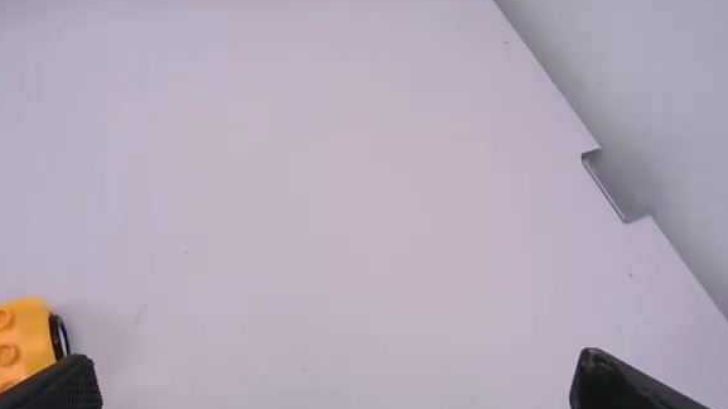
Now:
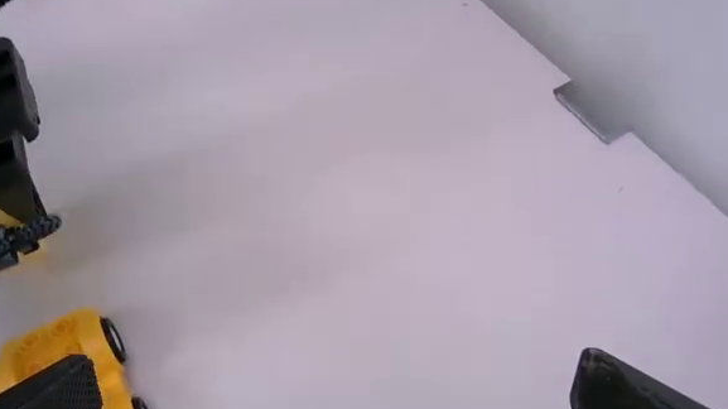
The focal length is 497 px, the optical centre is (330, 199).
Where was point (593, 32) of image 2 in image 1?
[634, 103]
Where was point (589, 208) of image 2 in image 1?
[599, 289]
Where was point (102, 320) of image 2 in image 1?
[52, 317]
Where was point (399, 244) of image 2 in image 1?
[398, 289]
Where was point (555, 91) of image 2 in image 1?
[583, 156]
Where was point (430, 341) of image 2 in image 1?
[414, 407]
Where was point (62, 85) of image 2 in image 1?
[58, 27]
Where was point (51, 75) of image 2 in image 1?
[47, 12]
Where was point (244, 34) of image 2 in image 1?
[272, 18]
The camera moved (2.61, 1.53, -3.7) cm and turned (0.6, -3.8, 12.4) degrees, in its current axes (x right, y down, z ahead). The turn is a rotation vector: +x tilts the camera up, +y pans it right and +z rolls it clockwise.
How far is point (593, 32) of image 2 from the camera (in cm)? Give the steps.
Match in image 1: (634, 103)
Lens distortion: small
Corrected for the turn = (634, 103) rotated by (-0.6, 3.8, -12.4) degrees = (651, 35)
Shift in x = 651 − 593 = 58 px
Pixels from centre = 651 − 330 = 321 px
Depth = (focal length × move right − pixels from centre × move ahead) / shift = (497 × 2.61 − 321 × (-3.7)) / 58 = (1297.17 − (-1187.7)) / 58 = 2484.87 / 58 = 42.8 cm
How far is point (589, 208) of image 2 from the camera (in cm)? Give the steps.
Match in image 1: (599, 289)
Lens distortion: small
Corrected for the turn = (599, 289) rotated by (-0.6, 3.8, -12.4) degrees = (658, 232)
Shift in x = 658 − 589 = 69 px
Pixels from centre = 658 − 330 = 328 px
Depth = (focal length × move right − pixels from centre × move ahead) / shift = (497 × 2.61 − 328 × (-3.7)) / 69 = (1297.17 − (-1213.6)) / 69 = 2510.77 / 69 = 36.4 cm
